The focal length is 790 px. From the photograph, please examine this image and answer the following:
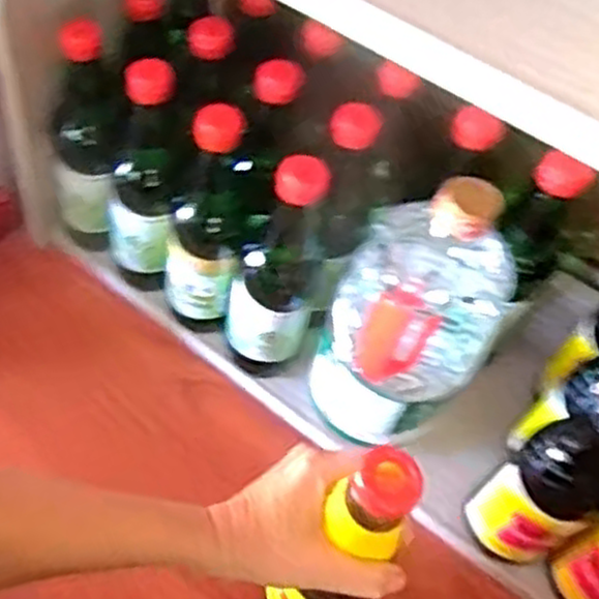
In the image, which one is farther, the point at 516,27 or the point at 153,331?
the point at 153,331

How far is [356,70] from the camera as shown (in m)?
0.61

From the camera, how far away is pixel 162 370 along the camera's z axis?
75.5 cm

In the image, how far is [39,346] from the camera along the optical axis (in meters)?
0.75

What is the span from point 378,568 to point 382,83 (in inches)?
13.62

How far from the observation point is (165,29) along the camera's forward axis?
0.69 meters

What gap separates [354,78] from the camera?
609 millimetres

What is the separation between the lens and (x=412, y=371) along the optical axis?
0.59 metres

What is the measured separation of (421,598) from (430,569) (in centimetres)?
2.3

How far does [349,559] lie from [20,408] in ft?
1.36

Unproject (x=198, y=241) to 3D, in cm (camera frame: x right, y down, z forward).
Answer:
(-8.3, -4.8, 63.1)

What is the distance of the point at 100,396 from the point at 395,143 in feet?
1.20

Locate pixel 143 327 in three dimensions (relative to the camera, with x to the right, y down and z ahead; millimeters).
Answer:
(-151, 25, 751)

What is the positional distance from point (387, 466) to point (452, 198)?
170 millimetres

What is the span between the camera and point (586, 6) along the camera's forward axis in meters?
0.38

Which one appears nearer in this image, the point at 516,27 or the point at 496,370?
the point at 516,27

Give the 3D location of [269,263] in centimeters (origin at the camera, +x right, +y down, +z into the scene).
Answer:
(-2.5, -2.9, 61.1)

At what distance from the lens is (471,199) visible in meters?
0.50

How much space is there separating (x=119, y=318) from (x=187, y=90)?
22.7 centimetres

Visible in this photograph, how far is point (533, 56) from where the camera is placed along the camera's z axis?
0.35 metres
